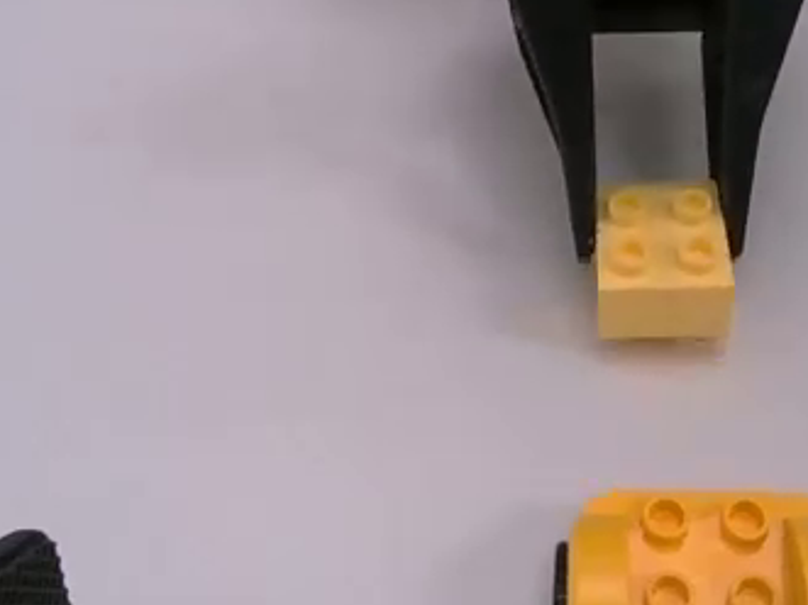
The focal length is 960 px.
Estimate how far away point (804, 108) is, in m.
0.304
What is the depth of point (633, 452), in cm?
22.8
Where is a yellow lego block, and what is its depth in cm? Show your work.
Pixel: (665, 272)
Edge pixels: (665, 186), (665, 337)
Apparent span = 337 - 186 = 151 px
Real span ≈ 3.9 cm
Distance from the camera = focal length × real span / apparent span = 960 × 3.9 / 151 = 24.8 cm
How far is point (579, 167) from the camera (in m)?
0.235
